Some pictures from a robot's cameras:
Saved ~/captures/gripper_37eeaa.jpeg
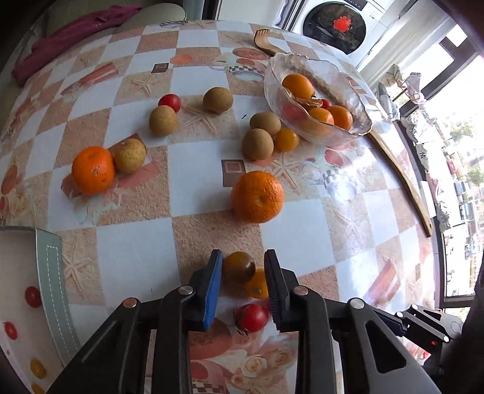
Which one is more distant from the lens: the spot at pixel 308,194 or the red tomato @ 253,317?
The spot at pixel 308,194.
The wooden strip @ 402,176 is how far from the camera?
About 8.1 in.
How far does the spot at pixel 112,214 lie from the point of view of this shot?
About 4.7 in.
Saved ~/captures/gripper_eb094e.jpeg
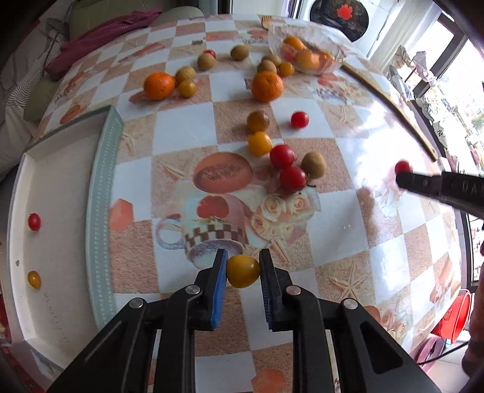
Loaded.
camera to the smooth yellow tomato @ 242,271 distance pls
About 4.3 in.
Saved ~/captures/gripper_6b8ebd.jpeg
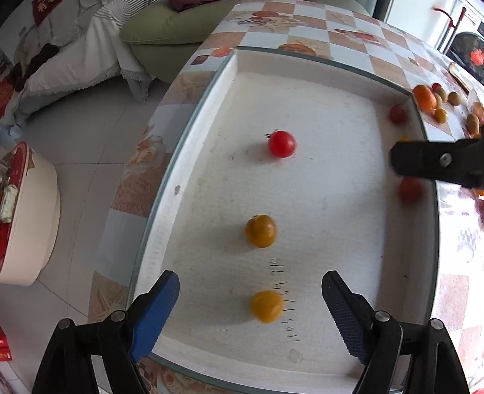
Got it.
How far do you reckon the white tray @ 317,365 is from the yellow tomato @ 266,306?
About 2.6 in.
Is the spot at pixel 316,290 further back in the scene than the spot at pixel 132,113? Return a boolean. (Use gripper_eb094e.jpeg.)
False
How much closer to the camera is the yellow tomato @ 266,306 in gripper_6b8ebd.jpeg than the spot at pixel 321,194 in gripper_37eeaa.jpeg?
1.9 in.
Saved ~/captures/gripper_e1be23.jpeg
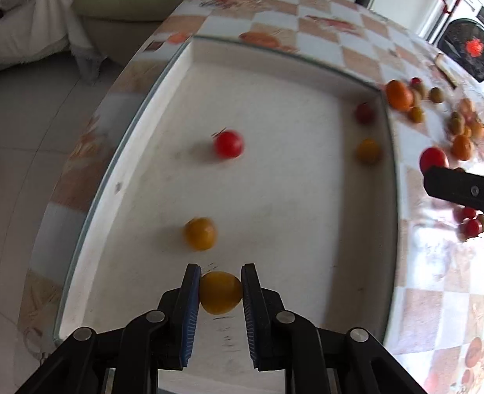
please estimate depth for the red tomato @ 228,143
About 6.8 in.
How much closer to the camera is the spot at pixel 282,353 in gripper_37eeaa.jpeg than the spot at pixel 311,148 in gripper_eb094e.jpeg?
2.3 in.
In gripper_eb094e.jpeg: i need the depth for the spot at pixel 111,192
About 5.9 in.
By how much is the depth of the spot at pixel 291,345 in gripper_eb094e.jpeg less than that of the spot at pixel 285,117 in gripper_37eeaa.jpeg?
1.2 in.
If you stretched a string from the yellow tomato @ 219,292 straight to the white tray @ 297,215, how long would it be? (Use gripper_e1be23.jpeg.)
About 3.6 in.
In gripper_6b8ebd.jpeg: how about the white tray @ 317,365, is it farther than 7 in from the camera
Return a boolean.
False
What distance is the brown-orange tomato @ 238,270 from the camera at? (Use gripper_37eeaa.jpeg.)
About 4.5 in.
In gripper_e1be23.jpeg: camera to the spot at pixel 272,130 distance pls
About 8.0 in.
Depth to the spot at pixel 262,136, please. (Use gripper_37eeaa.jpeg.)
About 5.5 in.
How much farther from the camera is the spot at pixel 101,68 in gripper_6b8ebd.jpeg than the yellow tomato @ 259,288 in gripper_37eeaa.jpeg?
27.4 in.
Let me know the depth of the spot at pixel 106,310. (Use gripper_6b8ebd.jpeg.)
About 5.4 in.
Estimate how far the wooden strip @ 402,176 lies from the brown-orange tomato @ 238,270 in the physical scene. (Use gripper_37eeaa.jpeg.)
About 10.9 in.
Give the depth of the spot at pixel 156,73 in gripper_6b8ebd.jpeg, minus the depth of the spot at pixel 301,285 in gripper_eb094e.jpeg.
26.9 in.
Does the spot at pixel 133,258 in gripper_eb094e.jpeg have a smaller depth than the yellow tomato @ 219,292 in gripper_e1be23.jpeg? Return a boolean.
False
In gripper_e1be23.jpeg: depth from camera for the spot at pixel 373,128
About 8.4 in.
